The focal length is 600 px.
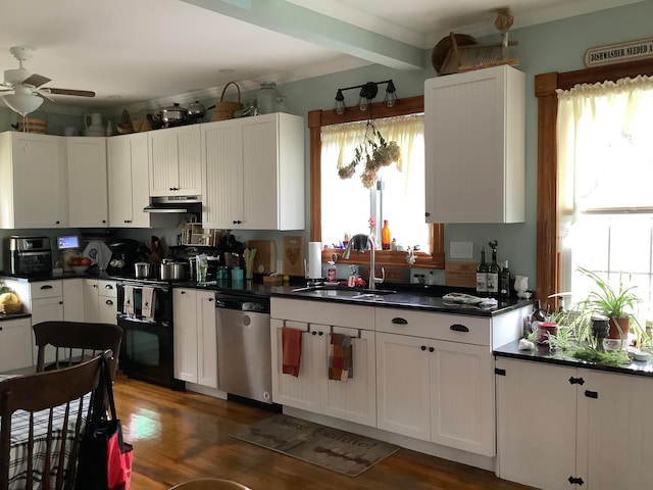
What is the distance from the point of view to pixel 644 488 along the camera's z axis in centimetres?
291

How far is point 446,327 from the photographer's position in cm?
350

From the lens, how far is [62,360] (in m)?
5.84

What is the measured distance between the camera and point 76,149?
6.16m

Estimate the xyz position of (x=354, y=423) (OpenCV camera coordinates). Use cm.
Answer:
(19, 120, 406)

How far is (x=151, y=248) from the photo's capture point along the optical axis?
6.18m

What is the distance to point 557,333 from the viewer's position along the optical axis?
3.40m

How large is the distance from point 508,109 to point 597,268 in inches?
43.7

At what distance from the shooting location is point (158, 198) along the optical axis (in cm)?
582

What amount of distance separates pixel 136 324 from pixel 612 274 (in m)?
3.86

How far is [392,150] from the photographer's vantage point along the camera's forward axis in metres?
4.22

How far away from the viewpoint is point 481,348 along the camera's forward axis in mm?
3375

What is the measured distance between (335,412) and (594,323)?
69.5 inches

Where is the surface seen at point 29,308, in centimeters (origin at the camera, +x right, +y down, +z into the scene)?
(-280, 60, 567)

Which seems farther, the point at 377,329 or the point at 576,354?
the point at 377,329

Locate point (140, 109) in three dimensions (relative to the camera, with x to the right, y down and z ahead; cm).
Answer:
(-198, -143, 639)

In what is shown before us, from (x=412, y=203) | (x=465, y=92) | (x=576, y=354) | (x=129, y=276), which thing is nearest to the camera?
(x=576, y=354)

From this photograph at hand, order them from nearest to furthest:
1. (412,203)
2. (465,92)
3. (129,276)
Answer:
(465,92) → (412,203) → (129,276)

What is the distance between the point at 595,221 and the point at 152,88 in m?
3.99

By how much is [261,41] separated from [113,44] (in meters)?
1.03

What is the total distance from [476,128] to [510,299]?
3.56ft

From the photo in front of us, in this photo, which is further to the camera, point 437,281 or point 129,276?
point 129,276

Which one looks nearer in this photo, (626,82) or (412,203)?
(626,82)
